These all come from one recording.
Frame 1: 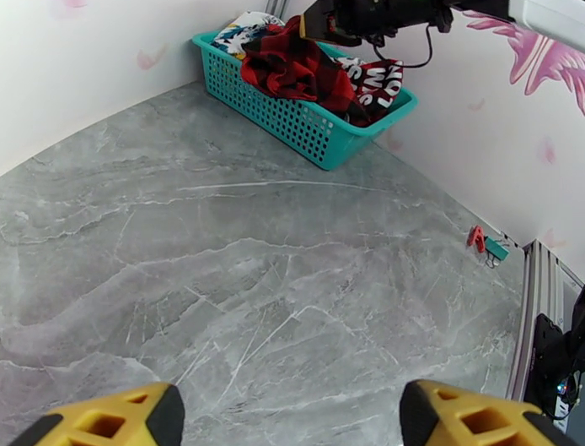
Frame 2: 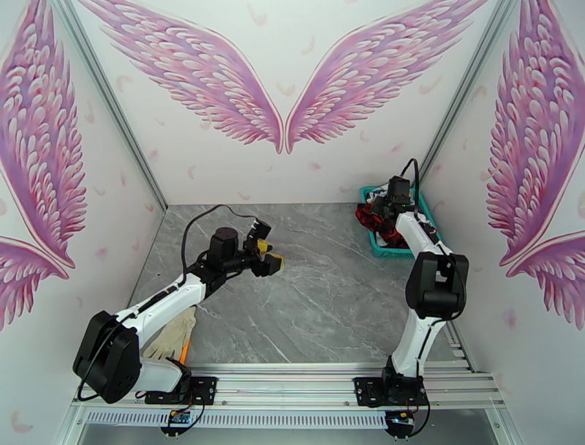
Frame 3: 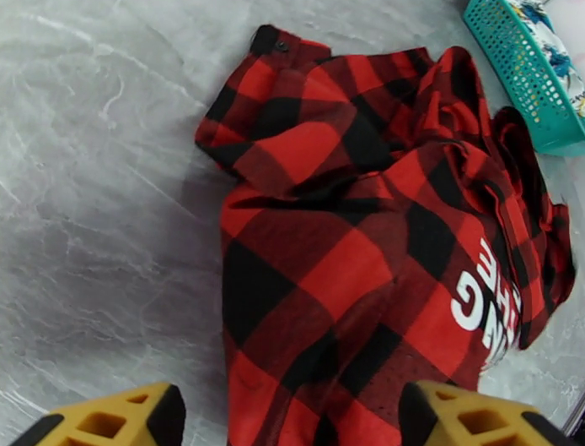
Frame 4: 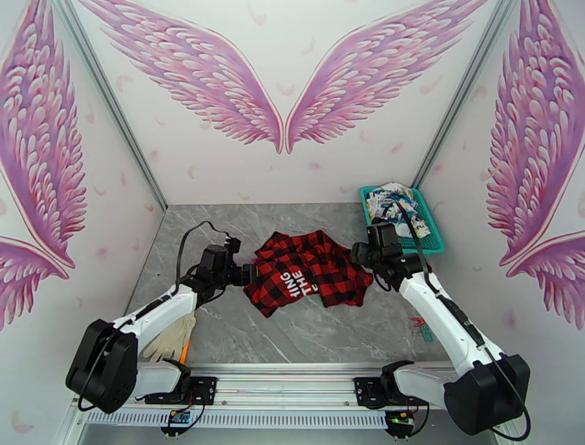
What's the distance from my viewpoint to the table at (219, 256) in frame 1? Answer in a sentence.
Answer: The camera sees the table at (219, 256) in frame 1 at a depth of 38.0 cm.
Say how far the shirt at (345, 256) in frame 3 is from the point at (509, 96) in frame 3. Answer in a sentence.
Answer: The point at (509, 96) in frame 3 lies at a distance from the shirt at (345, 256) in frame 3 of about 48.1 cm.
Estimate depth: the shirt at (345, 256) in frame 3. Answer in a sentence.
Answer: The distance between the lens and the shirt at (345, 256) in frame 3 is 15.6 cm.
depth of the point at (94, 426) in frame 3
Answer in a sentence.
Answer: In camera coordinates, the point at (94, 426) in frame 3 has a depth of 6.4 cm.
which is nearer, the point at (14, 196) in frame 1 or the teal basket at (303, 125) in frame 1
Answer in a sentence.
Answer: Of the point at (14, 196) in frame 1 and the teal basket at (303, 125) in frame 1, the camera is closer to the point at (14, 196) in frame 1.
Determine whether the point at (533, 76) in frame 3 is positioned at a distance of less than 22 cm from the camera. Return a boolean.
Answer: False
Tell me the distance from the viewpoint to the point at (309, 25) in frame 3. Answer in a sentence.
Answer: Relative to the camera, the point at (309, 25) in frame 3 sits at a depth of 31.0 cm.
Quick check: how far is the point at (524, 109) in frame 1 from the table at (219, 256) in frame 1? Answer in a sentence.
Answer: Between the point at (524, 109) in frame 1 and the table at (219, 256) in frame 1, the distance is 57.1 cm.
